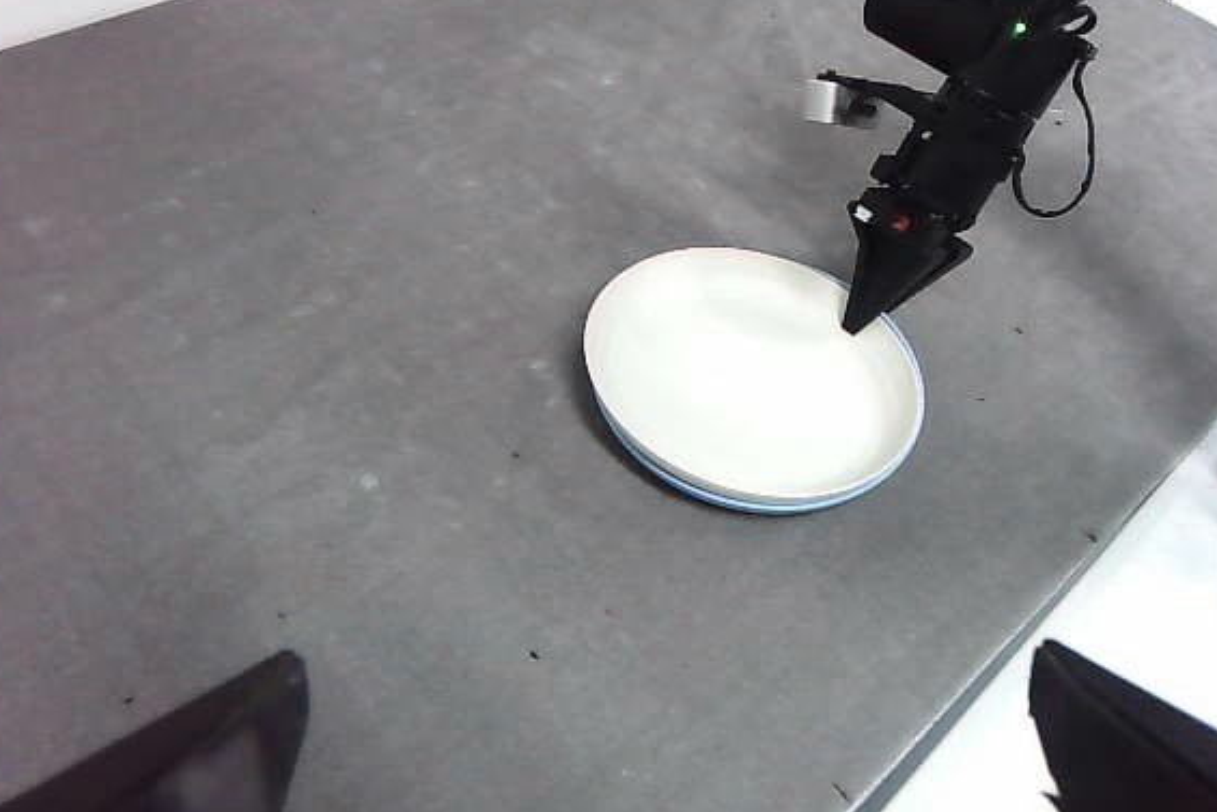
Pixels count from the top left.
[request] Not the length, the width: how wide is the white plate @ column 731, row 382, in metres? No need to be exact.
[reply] My estimate is 0.19 m.
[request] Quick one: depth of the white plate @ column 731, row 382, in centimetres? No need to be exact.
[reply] About 59 cm from the camera.
